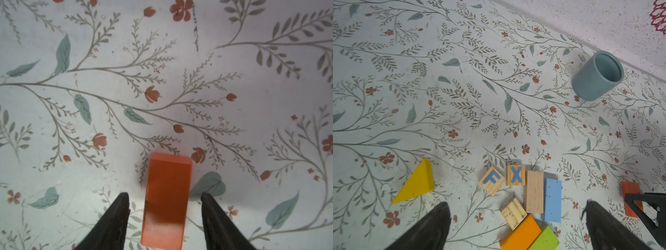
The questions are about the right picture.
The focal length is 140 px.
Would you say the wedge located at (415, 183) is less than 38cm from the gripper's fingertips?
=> Yes
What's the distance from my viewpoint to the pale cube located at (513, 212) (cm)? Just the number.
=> 21.8
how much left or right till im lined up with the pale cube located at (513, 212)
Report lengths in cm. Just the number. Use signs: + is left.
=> 0.7
